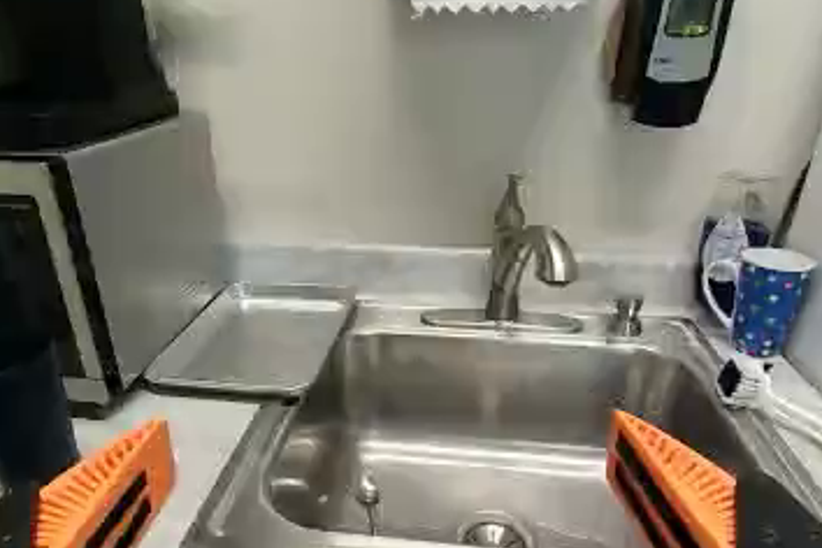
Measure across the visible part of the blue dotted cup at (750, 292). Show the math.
Real size ≈ 13.5 cm
Edge pixels: (732, 341), (767, 250)
Size in the image = √((767 − 732)² + (341 − 250)²) = 97 px
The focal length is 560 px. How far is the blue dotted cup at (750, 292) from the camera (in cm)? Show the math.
Distance from the camera = focal length × real size ÷ size in the image = 560 × 13.5 ÷ 97 = 77.9 cm
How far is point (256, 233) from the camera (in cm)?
99.6
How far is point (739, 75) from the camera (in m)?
0.788
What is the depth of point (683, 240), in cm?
90.3
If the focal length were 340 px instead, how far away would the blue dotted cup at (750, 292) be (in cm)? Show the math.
Distance from the camera = focal length × real size ÷ size in the image = 340 × 13.5 ÷ 97 = 47.3 cm
